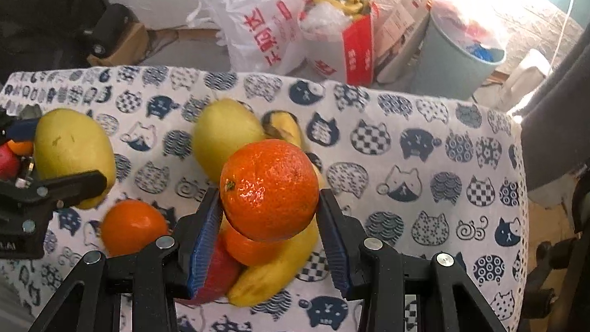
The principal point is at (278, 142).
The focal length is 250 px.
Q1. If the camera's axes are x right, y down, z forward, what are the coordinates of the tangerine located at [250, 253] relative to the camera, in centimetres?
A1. [-1.3, 8.8, 17.0]

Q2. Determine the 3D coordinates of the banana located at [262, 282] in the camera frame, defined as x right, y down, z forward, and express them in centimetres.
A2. [-0.5, 12.2, 18.0]

